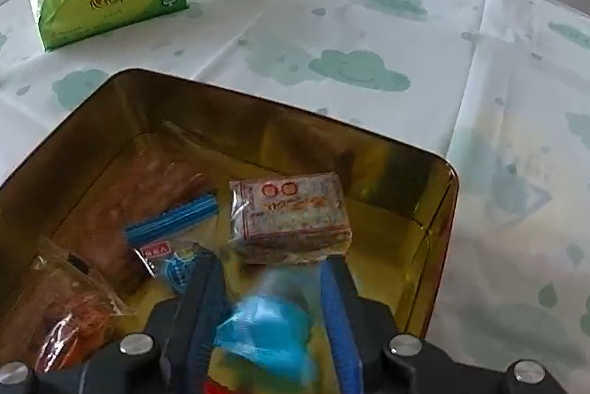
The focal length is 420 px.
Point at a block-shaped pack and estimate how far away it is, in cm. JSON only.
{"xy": [291, 216], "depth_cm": 17.5}
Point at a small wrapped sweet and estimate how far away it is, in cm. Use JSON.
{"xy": [267, 333], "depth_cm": 13.1}
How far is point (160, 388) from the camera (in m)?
0.07
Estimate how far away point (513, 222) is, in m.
0.19
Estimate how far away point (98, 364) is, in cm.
7.0
